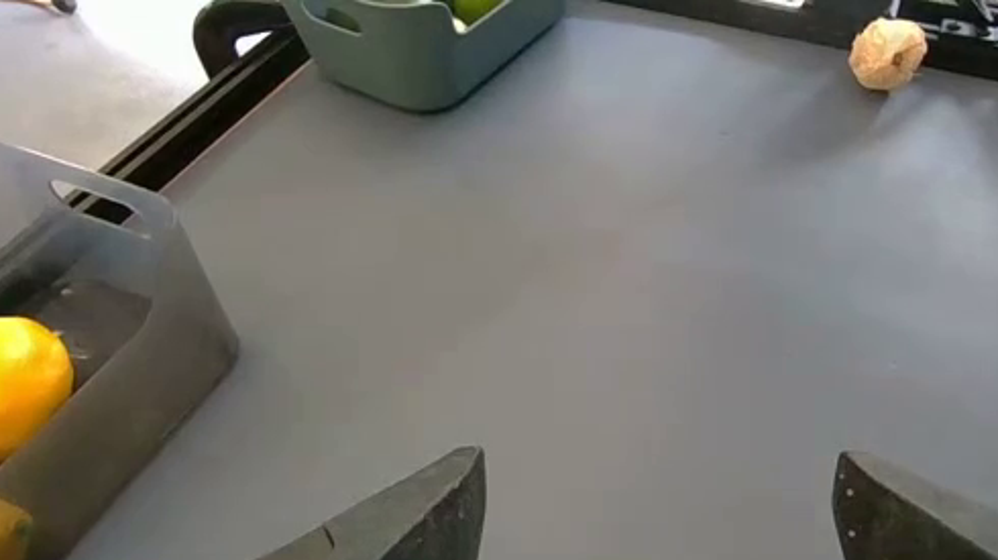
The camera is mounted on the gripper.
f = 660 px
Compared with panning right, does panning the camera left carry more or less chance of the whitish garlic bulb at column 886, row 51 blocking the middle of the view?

less

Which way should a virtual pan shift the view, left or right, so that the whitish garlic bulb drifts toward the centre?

right

